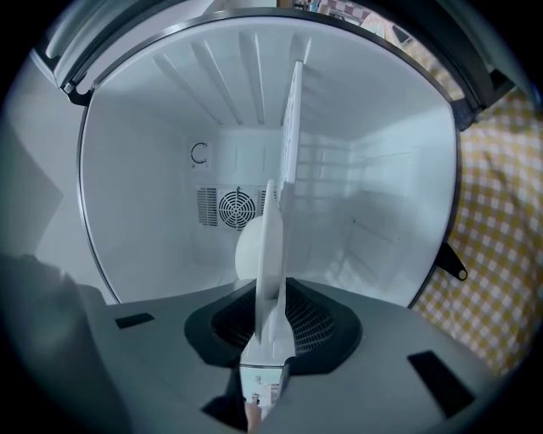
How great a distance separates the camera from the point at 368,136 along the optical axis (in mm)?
184

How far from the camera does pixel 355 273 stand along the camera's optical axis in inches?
8.85

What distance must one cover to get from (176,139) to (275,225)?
27.4 centimetres

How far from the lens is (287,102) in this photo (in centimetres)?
13.8

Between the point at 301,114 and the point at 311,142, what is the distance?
8.3 cm

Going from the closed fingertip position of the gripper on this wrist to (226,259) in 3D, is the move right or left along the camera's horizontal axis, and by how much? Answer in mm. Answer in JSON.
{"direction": "left", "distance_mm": 109}

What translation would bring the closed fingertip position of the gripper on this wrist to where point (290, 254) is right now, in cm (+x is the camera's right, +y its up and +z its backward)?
(5.4, -3.7, -20.1)

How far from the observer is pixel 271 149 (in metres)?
0.243

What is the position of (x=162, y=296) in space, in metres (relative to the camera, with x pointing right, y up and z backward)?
(-0.220, -0.158, -0.189)

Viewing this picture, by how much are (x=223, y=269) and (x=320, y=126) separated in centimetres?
39.1

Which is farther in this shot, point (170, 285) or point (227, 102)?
point (170, 285)

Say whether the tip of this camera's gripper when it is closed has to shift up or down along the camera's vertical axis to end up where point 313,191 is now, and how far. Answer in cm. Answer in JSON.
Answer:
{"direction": "up", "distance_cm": 10.9}

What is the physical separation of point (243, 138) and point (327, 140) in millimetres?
175

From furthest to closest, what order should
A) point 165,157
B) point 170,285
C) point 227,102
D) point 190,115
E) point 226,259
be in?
point 226,259 → point 170,285 → point 165,157 → point 190,115 → point 227,102

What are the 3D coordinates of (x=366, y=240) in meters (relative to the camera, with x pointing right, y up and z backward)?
(0.176, -0.041, -0.205)

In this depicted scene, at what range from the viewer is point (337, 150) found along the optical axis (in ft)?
0.789

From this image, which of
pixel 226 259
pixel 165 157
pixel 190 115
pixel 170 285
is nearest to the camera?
pixel 190 115

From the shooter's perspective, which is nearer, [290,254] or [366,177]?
[366,177]

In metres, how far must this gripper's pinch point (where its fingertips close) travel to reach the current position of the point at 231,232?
0.205

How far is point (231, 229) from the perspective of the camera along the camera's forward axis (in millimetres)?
289

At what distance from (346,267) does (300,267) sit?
0.369 feet

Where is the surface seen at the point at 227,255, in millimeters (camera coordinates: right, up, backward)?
(-110, -95, -308)

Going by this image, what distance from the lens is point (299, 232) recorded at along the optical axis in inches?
11.52

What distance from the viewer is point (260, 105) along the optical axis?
15.2 cm

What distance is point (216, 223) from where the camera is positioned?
0.286m

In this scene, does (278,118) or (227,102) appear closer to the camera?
(227,102)

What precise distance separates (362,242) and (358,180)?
0.126 meters
